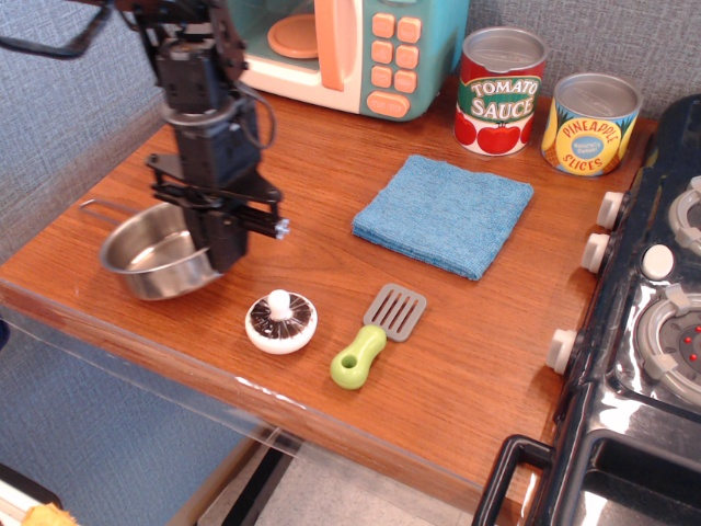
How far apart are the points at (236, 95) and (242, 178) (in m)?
0.048
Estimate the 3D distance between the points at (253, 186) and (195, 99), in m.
0.059
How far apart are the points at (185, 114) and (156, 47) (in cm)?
3.9
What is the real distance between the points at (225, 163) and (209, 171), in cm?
1.1
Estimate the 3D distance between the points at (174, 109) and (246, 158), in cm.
5.6
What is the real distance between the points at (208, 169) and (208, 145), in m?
0.016
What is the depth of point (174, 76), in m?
0.356
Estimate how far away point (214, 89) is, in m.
0.360
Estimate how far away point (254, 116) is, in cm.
40.2
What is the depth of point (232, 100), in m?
0.380
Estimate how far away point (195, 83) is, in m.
0.357
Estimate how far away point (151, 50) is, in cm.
35.6
